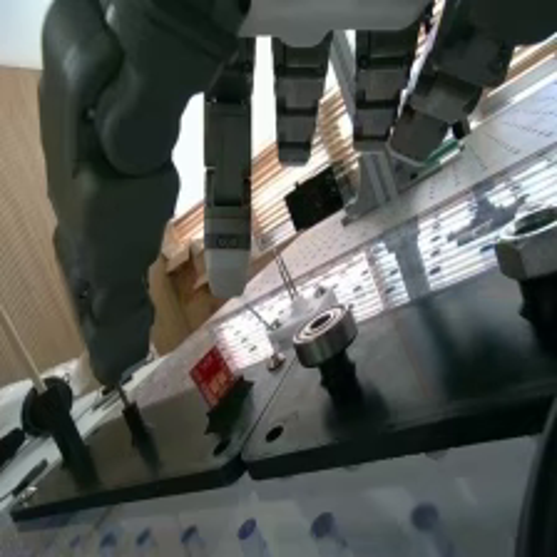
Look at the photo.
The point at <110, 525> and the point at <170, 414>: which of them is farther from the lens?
The point at <170, 414>.

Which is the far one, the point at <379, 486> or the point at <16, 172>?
The point at <16, 172>.

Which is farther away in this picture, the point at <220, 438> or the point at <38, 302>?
The point at <38, 302>.

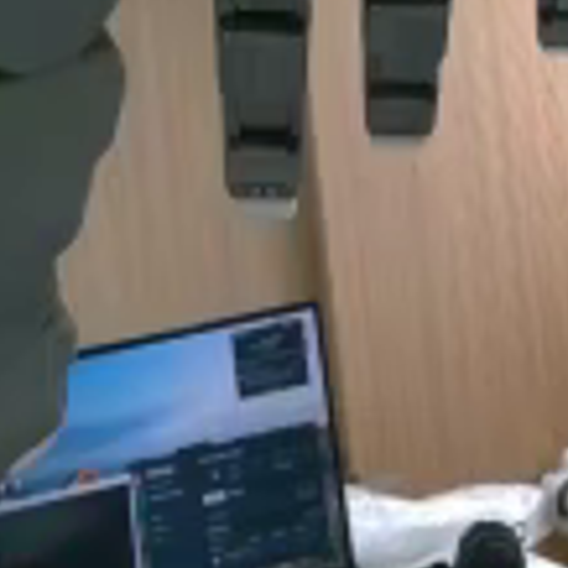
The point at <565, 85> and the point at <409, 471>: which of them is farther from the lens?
The point at <565, 85>.

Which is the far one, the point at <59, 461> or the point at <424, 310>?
The point at <424, 310>.

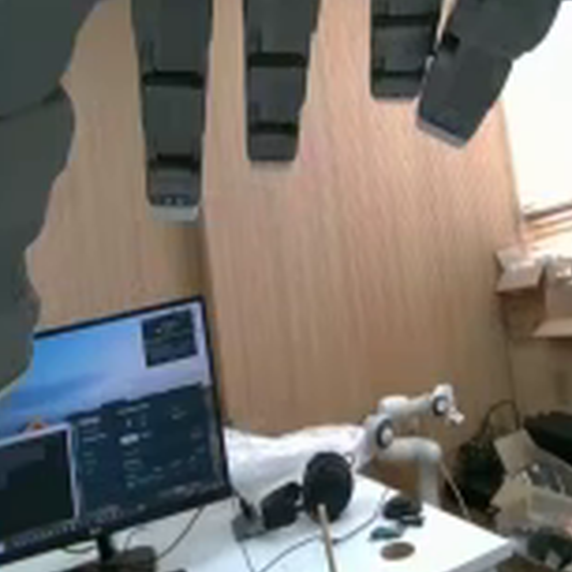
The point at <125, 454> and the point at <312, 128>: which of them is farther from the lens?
The point at <312, 128>.

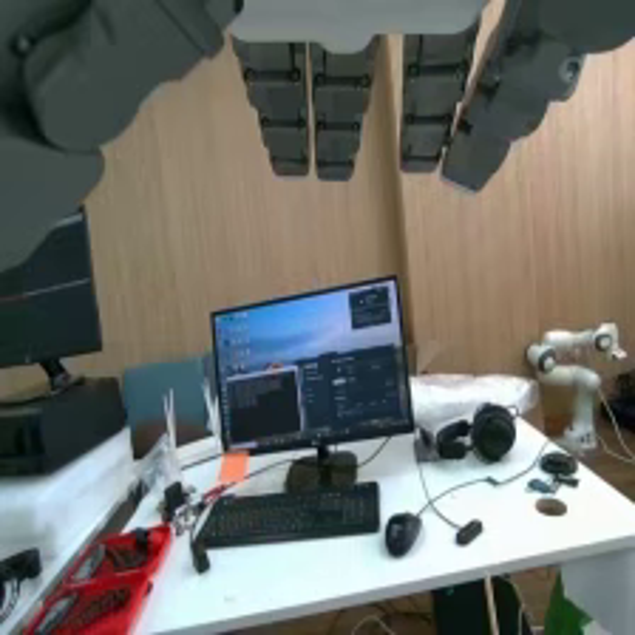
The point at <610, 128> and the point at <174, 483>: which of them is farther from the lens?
The point at <610, 128>.

